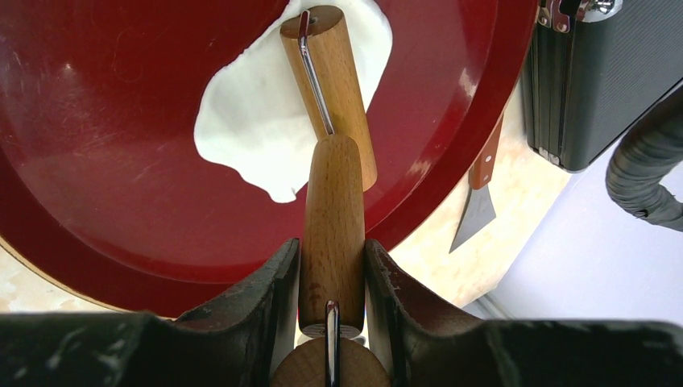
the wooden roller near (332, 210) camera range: 0.14 m.
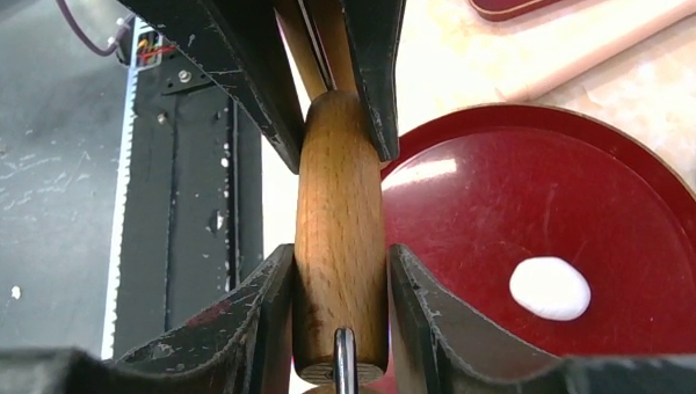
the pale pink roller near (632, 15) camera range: 0.41 m.
